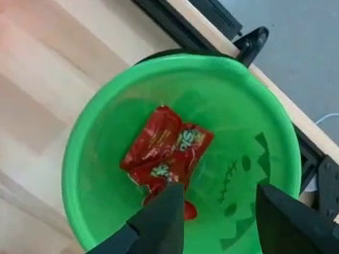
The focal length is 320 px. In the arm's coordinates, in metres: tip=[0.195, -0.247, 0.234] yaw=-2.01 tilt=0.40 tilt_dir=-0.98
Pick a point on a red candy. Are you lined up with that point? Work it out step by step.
Red candy: at (166, 154)
Spot straight below the gripper: (163, 161)
Offset right in the image ≈ 0.003 m
Offset up in the image ≈ 0.007 m
Image right, in the arm's axes = (cos(yaw), sin(yaw)) = (cos(-2.01), sin(-2.01)) = (-0.425, -0.905)
Image up, in the arm's axes = (-sin(yaw), cos(yaw)) = (0.905, -0.425)
Move = offset right × image right + offset up × image up = 0.003 × (-0.425, -0.905) + 0.007 × (0.905, -0.425) = (0.005, -0.006) m
New position = tip + move = (0.195, -0.247) + (0.005, -0.006) = (0.200, -0.253) m
Distance to move = √(0.005² + (-0.006)²) = 0.008 m
Lined up (within 0.02 m)? 0.008 < 0.02, so yes
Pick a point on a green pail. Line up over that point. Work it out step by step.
Green pail: at (219, 120)
Spot straight below the gripper: (163, 161)
Offset right in the image ≈ 0.052 m
Offset up in the image ≈ 0.041 m
Image right, in the arm's axes = (cos(yaw), sin(yaw)) = (cos(-2.01), sin(-2.01)) = (-0.425, -0.905)
Image up, in the arm's axes = (-sin(yaw), cos(yaw)) = (0.905, -0.425)
Move = offset right × image right + offset up × image up = 0.052 × (-0.425, -0.905) + 0.041 × (0.905, -0.425) = (0.015, -0.064) m
New position = tip + move = (0.195, -0.247) + (0.015, -0.064) = (0.210, -0.311) m
Distance to move = √(0.015² + (-0.064)²) = 0.066 m
Already lined up (within 0.02 m)? 0.066 ≥ 0.02, so no
